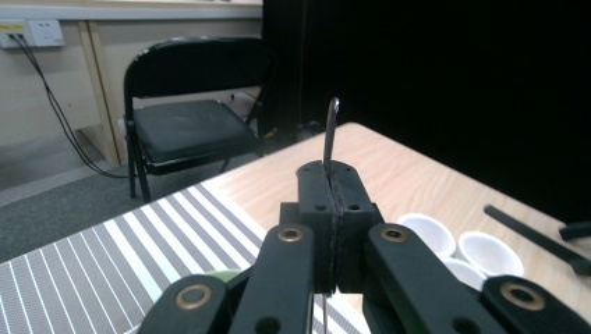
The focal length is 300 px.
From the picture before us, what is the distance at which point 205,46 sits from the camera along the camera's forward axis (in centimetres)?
76.2

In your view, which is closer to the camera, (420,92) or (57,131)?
(420,92)

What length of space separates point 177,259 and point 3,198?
135.3 centimetres

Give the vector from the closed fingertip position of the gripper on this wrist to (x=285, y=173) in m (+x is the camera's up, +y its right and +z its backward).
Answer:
(-0.003, -0.028, -0.398)

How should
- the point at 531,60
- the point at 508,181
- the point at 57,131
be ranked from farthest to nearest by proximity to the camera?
the point at 57,131, the point at 508,181, the point at 531,60

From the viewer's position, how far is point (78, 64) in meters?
1.155

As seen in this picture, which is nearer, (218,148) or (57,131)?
(218,148)

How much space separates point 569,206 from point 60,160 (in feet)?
6.618

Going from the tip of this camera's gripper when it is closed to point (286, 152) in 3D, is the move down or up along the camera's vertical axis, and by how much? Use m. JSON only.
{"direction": "up", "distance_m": 0.035}

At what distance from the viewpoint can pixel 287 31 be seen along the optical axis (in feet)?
4.582

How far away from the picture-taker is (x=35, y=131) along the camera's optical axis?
116.7cm

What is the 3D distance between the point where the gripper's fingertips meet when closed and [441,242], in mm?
285

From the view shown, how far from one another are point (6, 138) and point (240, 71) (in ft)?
3.102

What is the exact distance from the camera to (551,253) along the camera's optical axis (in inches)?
17.08

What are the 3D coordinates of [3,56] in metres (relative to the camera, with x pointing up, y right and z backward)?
(0.369, -0.976, -1.005)

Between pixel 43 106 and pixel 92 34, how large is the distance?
0.334 metres

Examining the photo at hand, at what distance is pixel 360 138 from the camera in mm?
656

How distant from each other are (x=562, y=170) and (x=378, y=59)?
0.724 meters

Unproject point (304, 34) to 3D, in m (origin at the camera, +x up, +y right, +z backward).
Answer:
(0.648, 0.041, -1.468)

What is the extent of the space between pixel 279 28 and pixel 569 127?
111.2 centimetres

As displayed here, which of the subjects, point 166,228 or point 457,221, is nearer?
point 166,228

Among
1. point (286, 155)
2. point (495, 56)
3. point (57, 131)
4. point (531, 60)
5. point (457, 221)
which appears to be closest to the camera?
point (457, 221)

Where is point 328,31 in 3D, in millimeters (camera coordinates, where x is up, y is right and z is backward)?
(625, 148, -1388)

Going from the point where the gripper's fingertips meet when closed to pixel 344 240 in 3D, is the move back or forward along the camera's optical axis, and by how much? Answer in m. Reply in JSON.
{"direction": "back", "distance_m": 0.034}

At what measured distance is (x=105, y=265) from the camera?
1.074 feet

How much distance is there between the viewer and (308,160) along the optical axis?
554 millimetres

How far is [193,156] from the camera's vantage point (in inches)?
38.04
